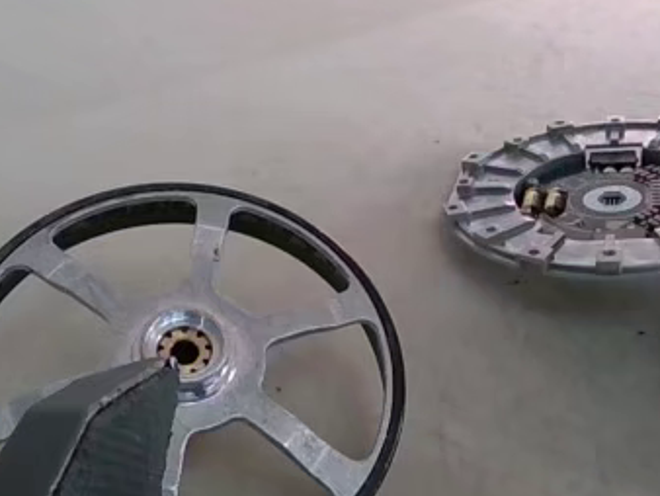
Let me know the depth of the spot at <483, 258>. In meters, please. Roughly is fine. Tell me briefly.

The depth is 0.21m.

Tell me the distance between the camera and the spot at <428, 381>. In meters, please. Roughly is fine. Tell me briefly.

Maybe 0.18m.

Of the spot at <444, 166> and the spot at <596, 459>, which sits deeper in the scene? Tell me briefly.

the spot at <444, 166>

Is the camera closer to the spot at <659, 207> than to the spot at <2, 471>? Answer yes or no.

No

